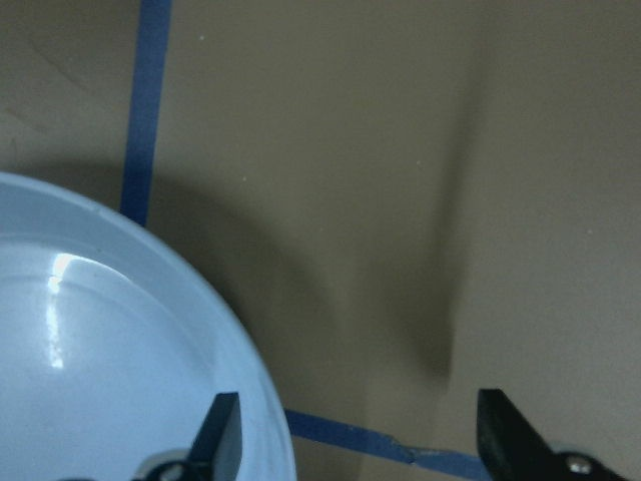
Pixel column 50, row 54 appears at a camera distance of 6.0 inches.
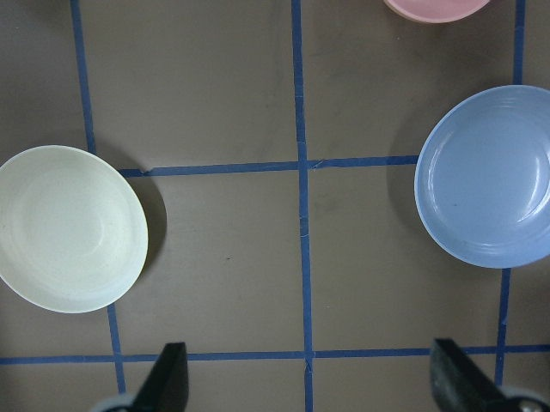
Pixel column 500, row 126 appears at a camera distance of 17.4 inches.
